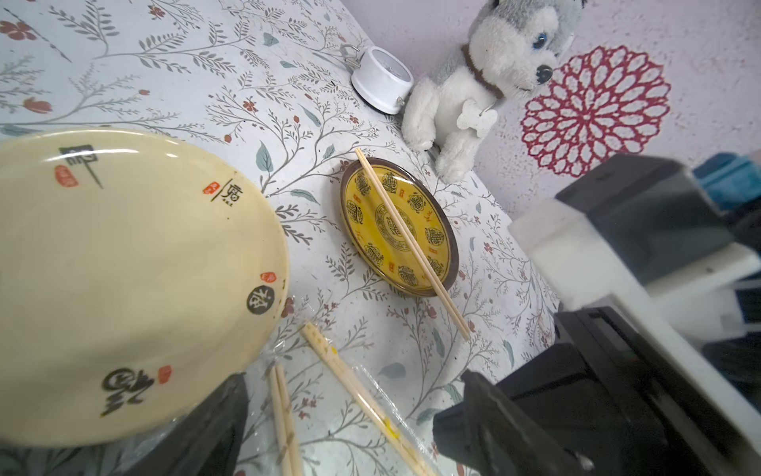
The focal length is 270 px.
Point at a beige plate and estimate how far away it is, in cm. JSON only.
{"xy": [144, 250], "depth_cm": 14.6}
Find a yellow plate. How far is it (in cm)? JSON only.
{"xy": [376, 237], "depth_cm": 27.1}
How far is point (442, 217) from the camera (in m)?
0.331
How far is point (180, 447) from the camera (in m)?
0.066
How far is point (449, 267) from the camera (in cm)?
28.8
